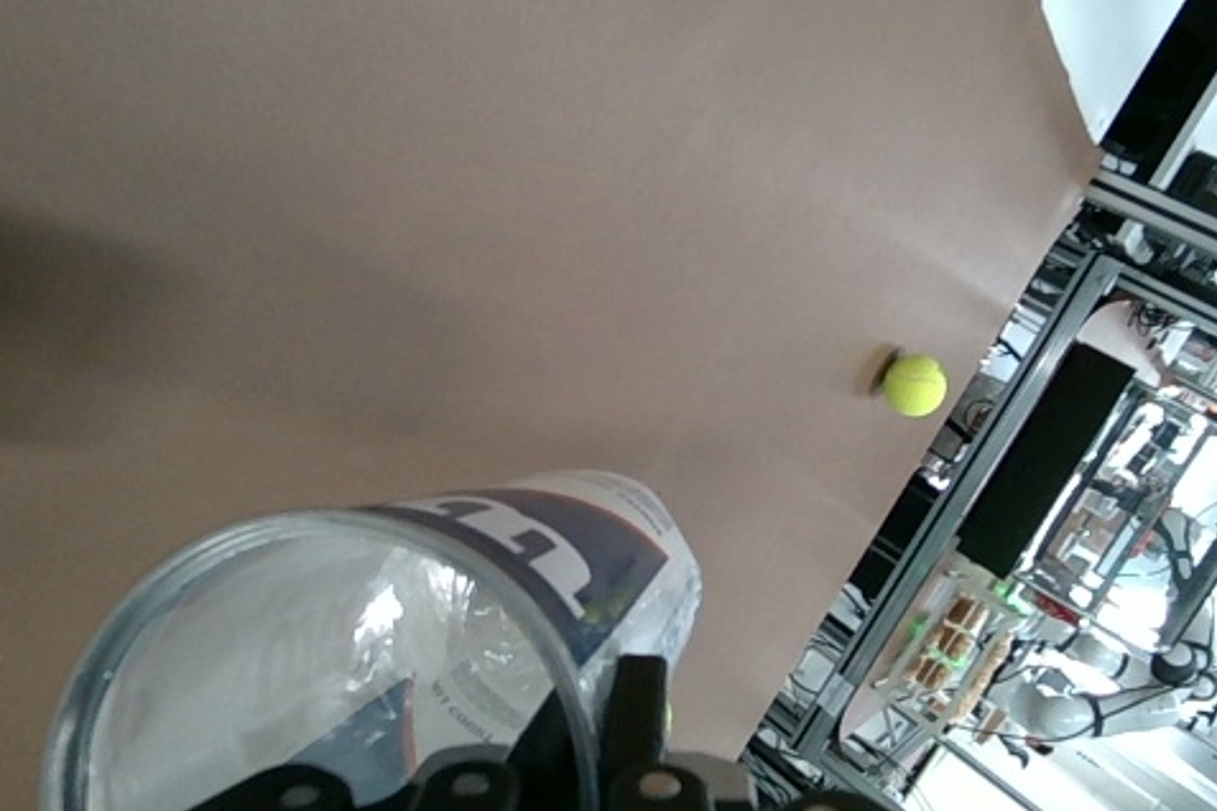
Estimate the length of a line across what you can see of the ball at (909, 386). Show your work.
Actual size ≈ 6.7 cm
Edge pixels: (881, 386), (945, 386)
Size in the image = 945 − 881 = 64 px
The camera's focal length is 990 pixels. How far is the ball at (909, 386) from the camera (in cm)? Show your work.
Depth = focal length × actual size / size in the image = 990 × 6.7 / 64 = 103.6 cm
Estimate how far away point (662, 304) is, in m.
0.640
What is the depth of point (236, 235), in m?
0.370
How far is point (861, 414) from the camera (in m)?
1.105
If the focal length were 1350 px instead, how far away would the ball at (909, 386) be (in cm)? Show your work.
Depth = focal length × actual size / size in the image = 1350 × 6.7 / 64 = 141.3 cm
